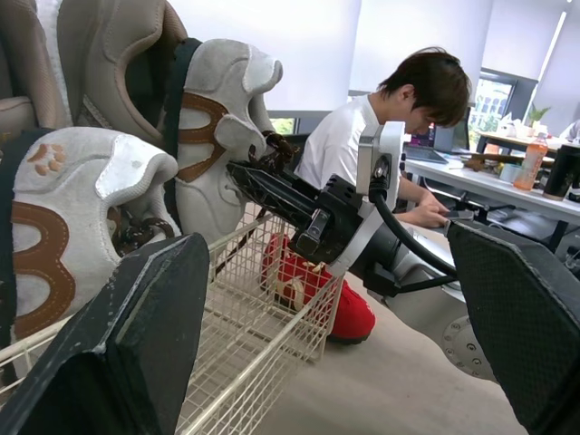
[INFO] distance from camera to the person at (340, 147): 94.1 centimetres
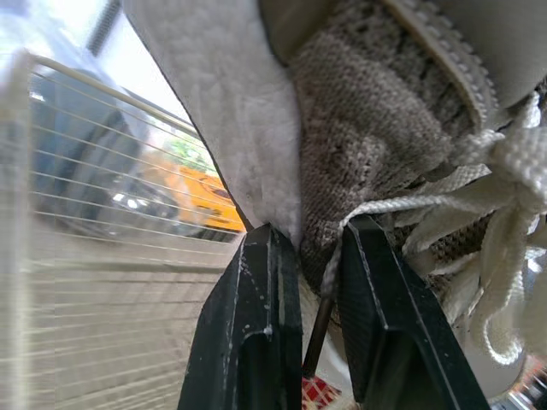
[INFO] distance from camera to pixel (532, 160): 6.4 centimetres
